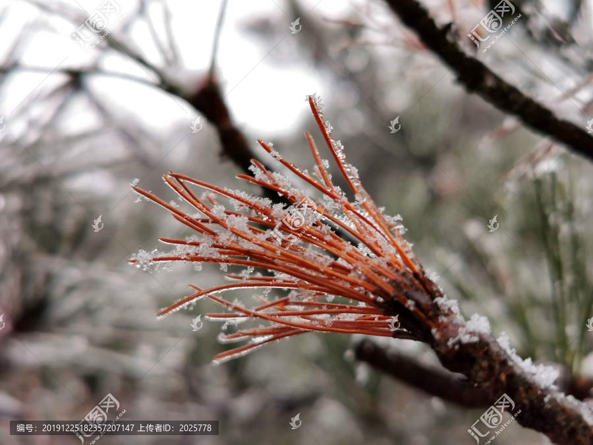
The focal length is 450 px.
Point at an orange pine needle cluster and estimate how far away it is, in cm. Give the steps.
Location: (301, 253)
Opposite edges: (135, 190), (441, 295)
Size in pixels = sqrt((441 - 135)^2 + (295 - 190)^2) = 324 px
True size ≈ 7.0 cm
Depth = focal length * true size / size in pixels = 450 * 7.0 / 324 = 9.7 cm
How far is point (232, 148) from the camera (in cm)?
13.8
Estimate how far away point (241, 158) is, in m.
0.137
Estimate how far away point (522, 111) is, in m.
0.139
